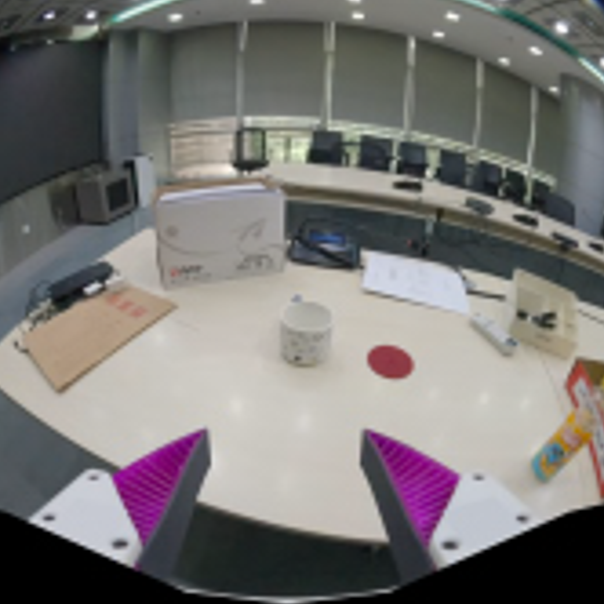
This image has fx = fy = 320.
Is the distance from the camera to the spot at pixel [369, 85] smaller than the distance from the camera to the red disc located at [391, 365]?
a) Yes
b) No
b)
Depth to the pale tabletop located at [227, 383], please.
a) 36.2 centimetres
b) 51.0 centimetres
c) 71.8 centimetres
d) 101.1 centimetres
b)
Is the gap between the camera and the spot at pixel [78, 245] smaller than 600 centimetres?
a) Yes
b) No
a)
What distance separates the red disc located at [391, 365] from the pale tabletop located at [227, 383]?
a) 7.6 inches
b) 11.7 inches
b)
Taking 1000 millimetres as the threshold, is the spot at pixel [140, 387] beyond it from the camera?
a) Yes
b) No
b)
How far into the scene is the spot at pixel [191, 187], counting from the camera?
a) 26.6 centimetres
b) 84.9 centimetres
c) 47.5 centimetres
b)
